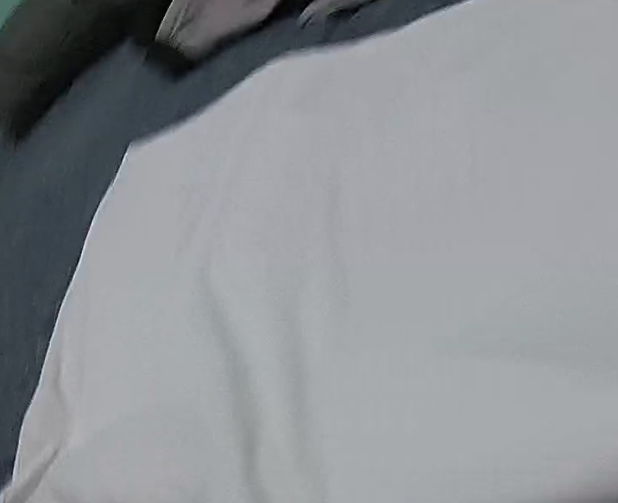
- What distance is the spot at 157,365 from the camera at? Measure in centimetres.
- 25.2 cm
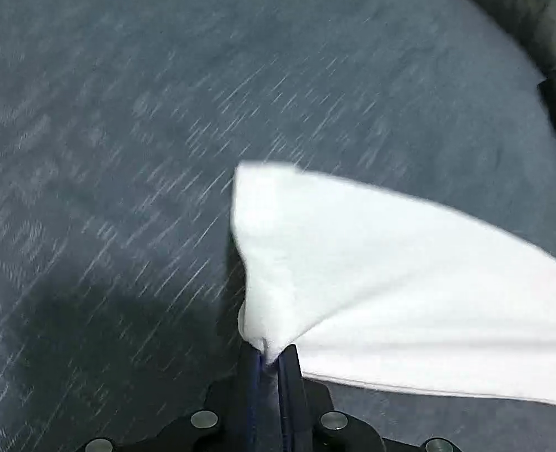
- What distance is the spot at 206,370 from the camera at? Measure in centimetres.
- 12.7 cm
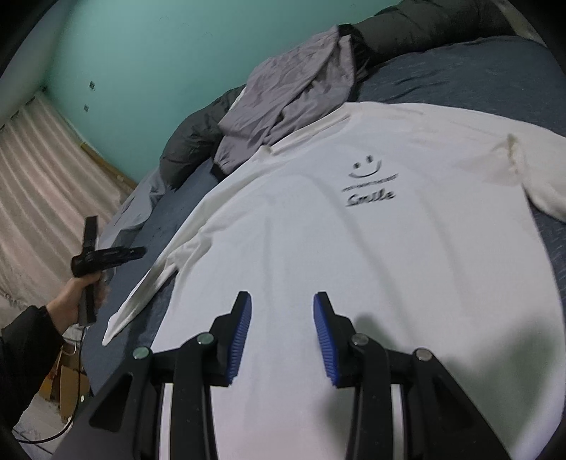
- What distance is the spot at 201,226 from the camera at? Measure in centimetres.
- 40.5 cm
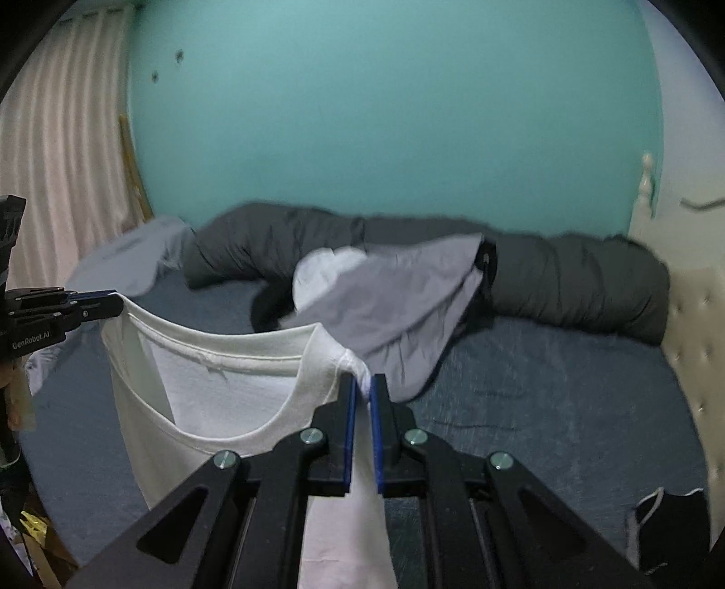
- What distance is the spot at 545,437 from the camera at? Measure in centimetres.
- 41.7 cm
